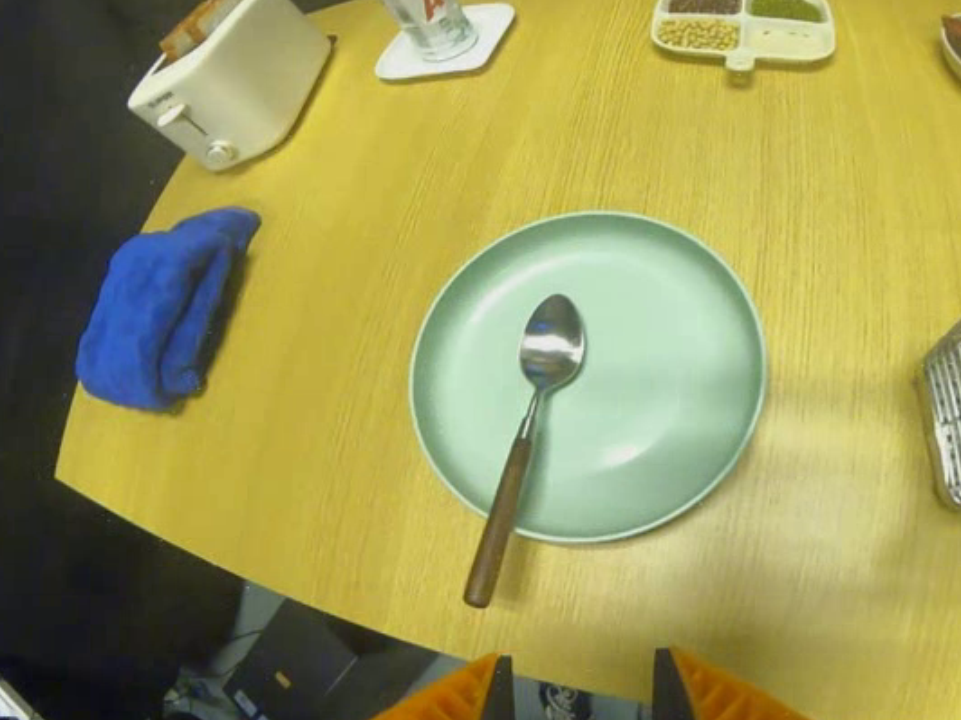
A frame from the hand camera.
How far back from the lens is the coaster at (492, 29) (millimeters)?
It's 470 millimeters away.
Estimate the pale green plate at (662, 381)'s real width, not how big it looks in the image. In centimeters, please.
About 20.9 centimeters.
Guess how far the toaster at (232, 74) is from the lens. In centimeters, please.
Looks like 39.5 centimeters.
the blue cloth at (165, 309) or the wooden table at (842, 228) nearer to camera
The wooden table sits closer.
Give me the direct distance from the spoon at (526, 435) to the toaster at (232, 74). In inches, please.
That's roughly 19.7 inches.
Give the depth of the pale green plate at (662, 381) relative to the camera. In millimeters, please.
I'd say 335 millimeters.
